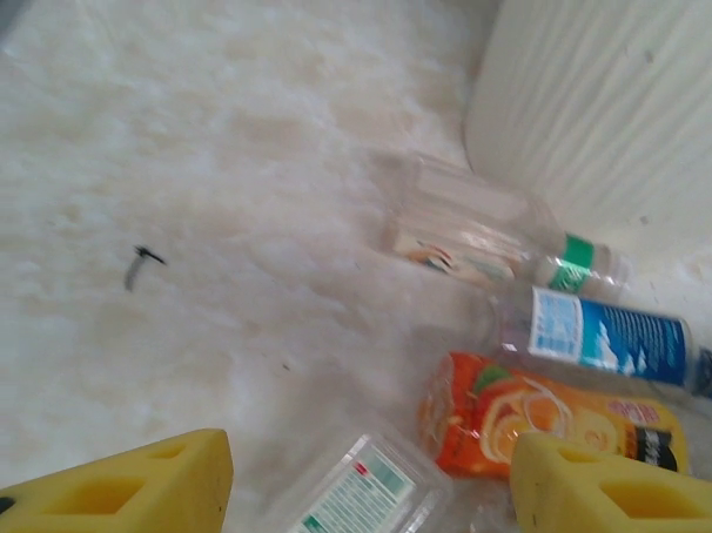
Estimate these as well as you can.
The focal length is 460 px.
If a visual-servo error is the blue-labelled bottle at (x=611, y=335)'s pixel position minus the white-and-green label at (x=353, y=511)'s, does the x part of that error point left or right?
[A] right
[B] left
Answer: [A]
Should a stitched panorama frame go on the left or right edge to reveal more space on the side of the gripper opposite the blue-labelled bottle at (x=611, y=335)?
[A] left
[B] right
Answer: [A]
Suppose a light puff of air blows the orange bottle at (x=552, y=417) slightly toward the camera's right. Do the orange bottle at (x=552, y=417) and the white-and-green label at (x=353, y=511) end up further apart or closer together?
[A] further apart
[B] closer together
Answer: [A]
